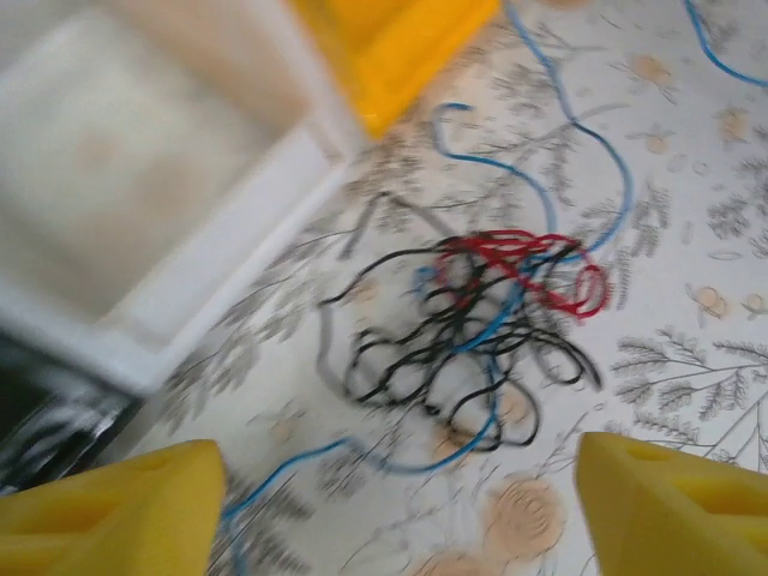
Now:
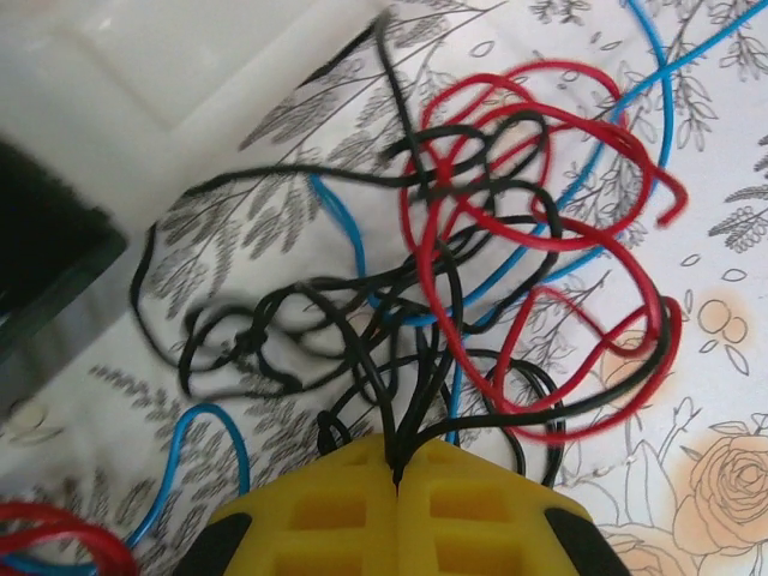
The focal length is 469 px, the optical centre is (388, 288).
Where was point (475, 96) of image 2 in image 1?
[344, 284]
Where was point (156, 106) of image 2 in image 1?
[156, 341]
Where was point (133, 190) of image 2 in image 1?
[147, 379]
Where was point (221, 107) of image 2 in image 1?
[187, 334]
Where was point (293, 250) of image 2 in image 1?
[241, 387]
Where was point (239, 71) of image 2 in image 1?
[194, 316]
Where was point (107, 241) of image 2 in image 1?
[136, 403]
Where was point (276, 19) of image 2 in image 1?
[211, 290]
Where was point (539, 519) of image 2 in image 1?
on the gripper
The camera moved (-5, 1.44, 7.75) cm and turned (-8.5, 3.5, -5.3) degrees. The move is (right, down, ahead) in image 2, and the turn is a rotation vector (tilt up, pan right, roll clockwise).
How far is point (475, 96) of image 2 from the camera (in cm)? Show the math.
Same point in image 1: (344, 284)
Lens distortion: small
Without the rotation = (344, 284) rotated by (8.5, -3.5, 5.3) degrees = (318, 208)
Parallax in x = 318 − 475 = -157 px
Pixels from centre = 318 − 388 = -70 px
Depth = (focal length × move right − pixels from centre × move ahead) ÷ parallax = (469 × (-5) − (-70) × 7.75) ÷ (-157) = (-2345 − (-542.5)) ÷ (-157) = -1802.5 ÷ (-157) = 11.5 cm
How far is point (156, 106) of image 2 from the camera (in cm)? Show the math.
Same point in image 1: (156, 341)
Lens distortion: small
Without the rotation = (156, 341) rotated by (8.5, -3.5, 5.3) degrees = (119, 248)
Parallax in y = 248 − 106 = 142 px
Pixels from centre = 248 − 288 = -40 px
Depth = (focal length × move down − pixels from centre × move ahead) ÷ parallax = (469 × 1.44 − (-40) × 7.75) ÷ 142 = (675.36 − (-310)) ÷ 142 = 985.36 ÷ 142 = 6.9 cm
